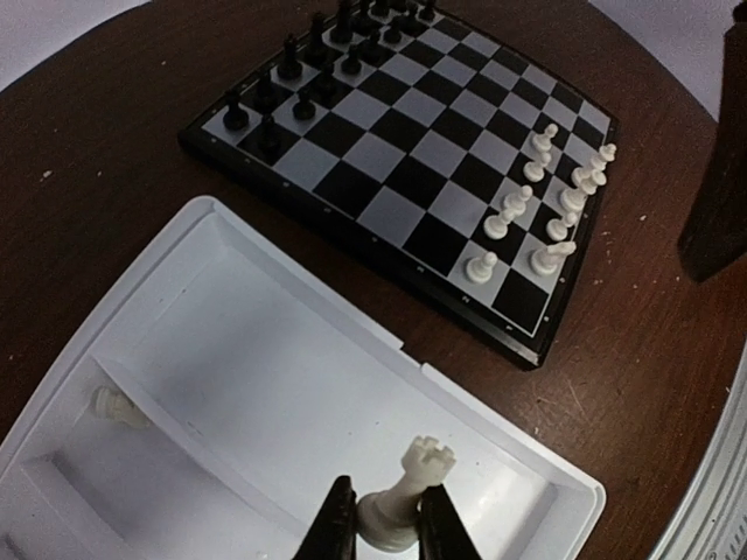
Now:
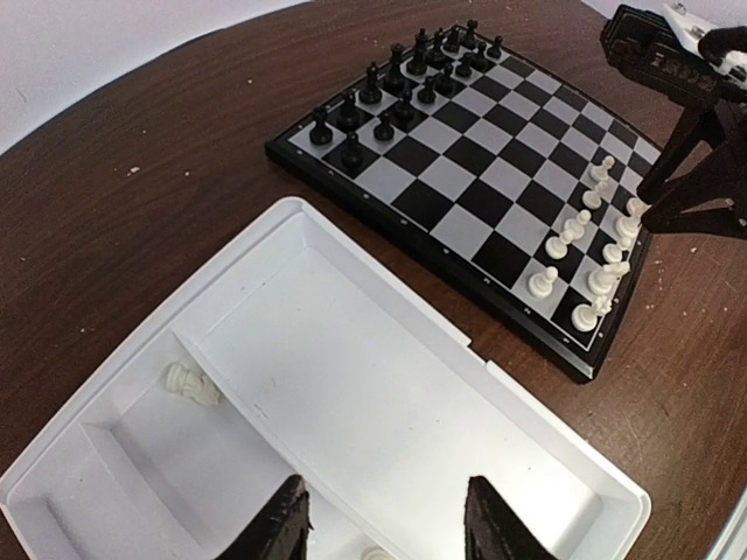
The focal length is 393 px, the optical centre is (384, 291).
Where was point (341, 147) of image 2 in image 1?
[257, 131]
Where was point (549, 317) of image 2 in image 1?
[489, 304]
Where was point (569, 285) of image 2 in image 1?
[510, 267]
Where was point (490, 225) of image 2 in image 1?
[422, 207]
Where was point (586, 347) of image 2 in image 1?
[531, 333]
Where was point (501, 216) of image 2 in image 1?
[434, 196]
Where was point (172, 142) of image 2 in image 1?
[83, 140]
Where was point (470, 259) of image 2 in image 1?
[402, 246]
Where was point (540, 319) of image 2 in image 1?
[480, 306]
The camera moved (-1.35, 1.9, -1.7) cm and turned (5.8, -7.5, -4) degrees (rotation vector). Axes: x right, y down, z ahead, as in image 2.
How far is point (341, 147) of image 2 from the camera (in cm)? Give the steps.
Match in image 1: (257, 131)
Lens distortion: too large to triangulate
Estimated depth ≈ 27.5 cm
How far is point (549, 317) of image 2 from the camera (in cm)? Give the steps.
Match in image 1: (489, 304)
Lens distortion: too large to triangulate
Estimated depth ≈ 23.1 cm
